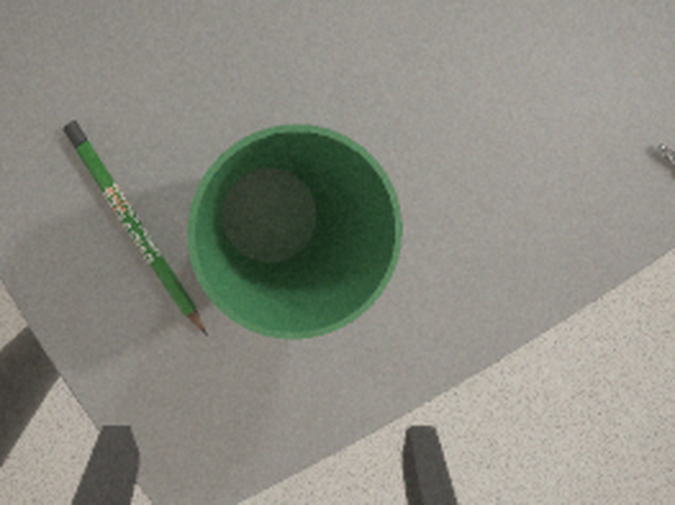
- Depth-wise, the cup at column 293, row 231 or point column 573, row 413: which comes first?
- The cup at column 293, row 231
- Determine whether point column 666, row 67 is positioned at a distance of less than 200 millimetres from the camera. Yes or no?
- No
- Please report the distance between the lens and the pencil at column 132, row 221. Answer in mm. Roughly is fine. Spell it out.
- Two hundred eighty-nine millimetres
